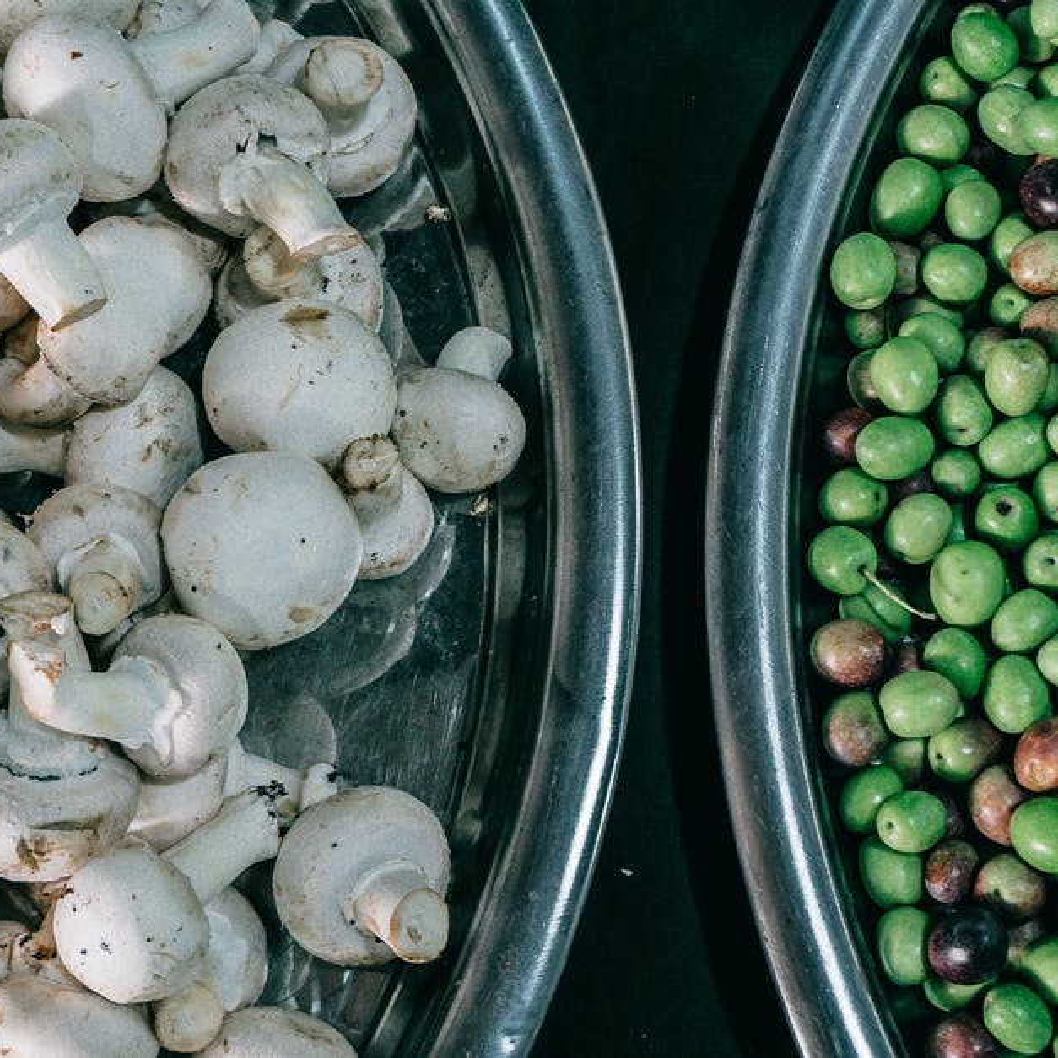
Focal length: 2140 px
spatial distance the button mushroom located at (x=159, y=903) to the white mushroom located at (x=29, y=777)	4.5 centimetres
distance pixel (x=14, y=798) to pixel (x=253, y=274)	15.6 centimetres
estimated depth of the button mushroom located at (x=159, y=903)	51.4 centimetres
